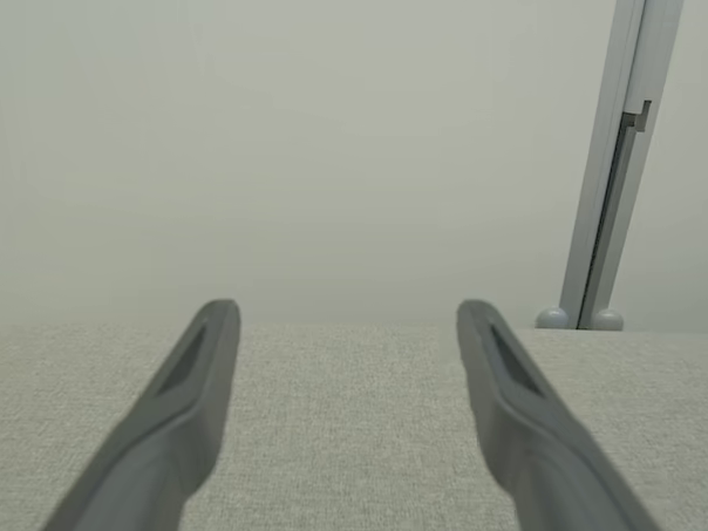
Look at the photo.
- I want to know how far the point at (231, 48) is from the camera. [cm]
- 63.8cm
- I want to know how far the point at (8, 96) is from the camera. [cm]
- 67.3cm
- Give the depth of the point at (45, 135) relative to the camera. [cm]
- 69.0cm
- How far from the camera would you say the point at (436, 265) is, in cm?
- 73.0cm
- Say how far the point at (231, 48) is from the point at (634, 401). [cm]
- 53.2cm
